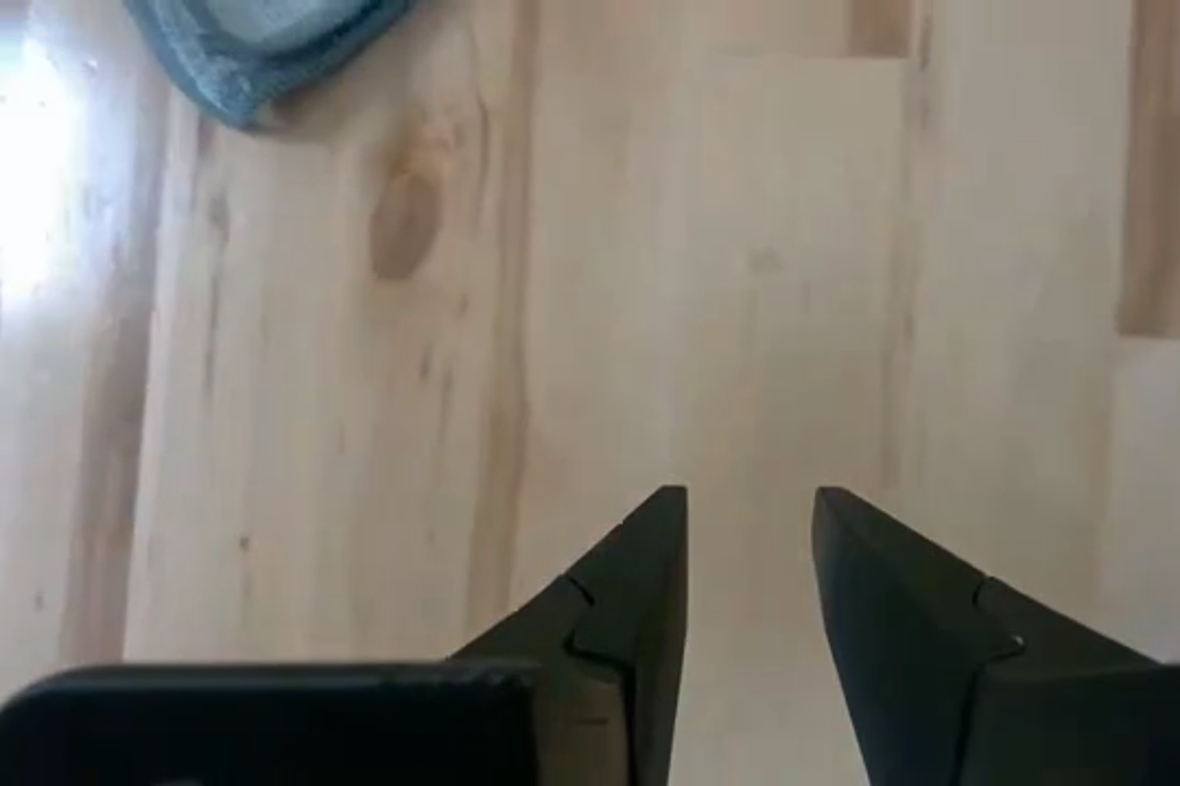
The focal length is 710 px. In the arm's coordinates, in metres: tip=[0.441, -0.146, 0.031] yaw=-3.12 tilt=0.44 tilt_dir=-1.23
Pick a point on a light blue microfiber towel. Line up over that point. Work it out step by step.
Light blue microfiber towel: at (243, 51)
Spot straight below the gripper: (774, 504)
Gap right in the image ≈ -0.120 m
Gap up in the image ≈ 0.104 m
Image right, in the arm's axes = (cos(yaw), sin(yaw)) = (cos(-3.12), sin(-3.12)) = (-1.000, -0.022)
Image up, in the arm's axes = (-sin(yaw), cos(yaw)) = (0.022, -1.000)
Move = gap right · image right + gap up · image up = -0.120 · (-1.000, -0.022) + 0.104 · (0.022, -1.000) = (0.122, -0.101) m
Goal = tip + move = (0.441, -0.146) + (0.122, -0.101) = (0.563, -0.247) m
Distance to move = √(0.122² + (-0.101)²) = 0.158 m
Lined up to begin with (within 0.02 m)? 0.158 ≥ 0.02, so no
